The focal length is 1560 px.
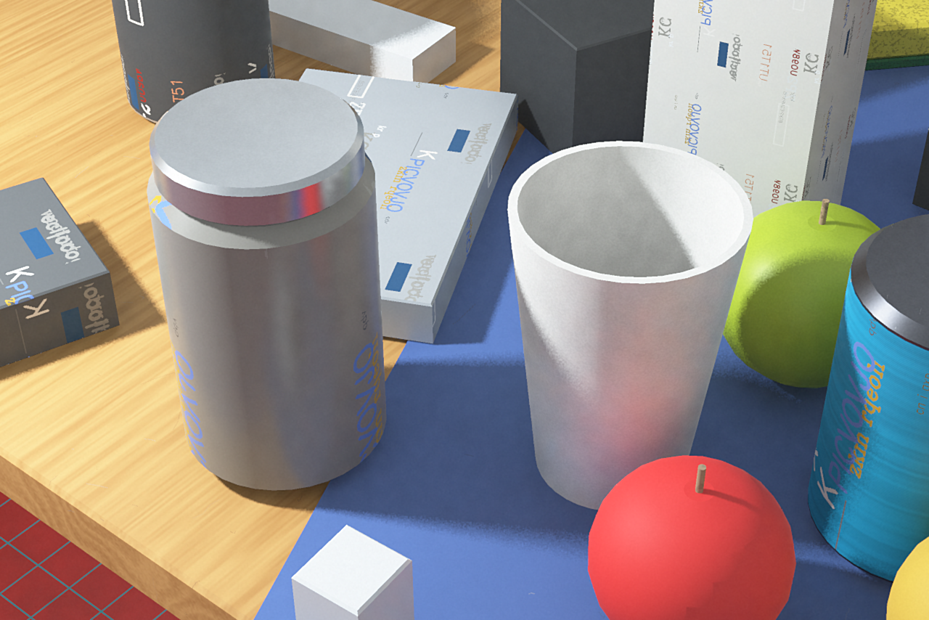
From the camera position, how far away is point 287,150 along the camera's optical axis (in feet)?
1.645

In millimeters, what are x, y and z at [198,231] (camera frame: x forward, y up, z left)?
(498, 25, 85)

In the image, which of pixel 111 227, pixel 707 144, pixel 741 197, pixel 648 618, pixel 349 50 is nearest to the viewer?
pixel 648 618

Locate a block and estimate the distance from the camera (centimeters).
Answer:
(364,38), 79.2 centimeters

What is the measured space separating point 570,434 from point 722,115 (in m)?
0.158

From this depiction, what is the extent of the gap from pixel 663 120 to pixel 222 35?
0.223 metres

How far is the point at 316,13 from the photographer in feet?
2.666

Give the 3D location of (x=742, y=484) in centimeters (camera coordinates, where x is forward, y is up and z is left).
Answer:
(49.0, -5.5, -8.7)

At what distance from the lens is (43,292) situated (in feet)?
2.027

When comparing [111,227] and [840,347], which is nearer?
[840,347]

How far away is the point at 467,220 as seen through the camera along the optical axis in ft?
2.186

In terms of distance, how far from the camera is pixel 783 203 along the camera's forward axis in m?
0.629

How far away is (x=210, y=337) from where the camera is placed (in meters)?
0.522

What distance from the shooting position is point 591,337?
502 mm

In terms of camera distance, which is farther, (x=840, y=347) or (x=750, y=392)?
(x=750, y=392)

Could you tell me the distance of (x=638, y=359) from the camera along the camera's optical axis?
505mm

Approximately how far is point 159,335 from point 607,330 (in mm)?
224

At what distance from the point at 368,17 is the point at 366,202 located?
31.9cm
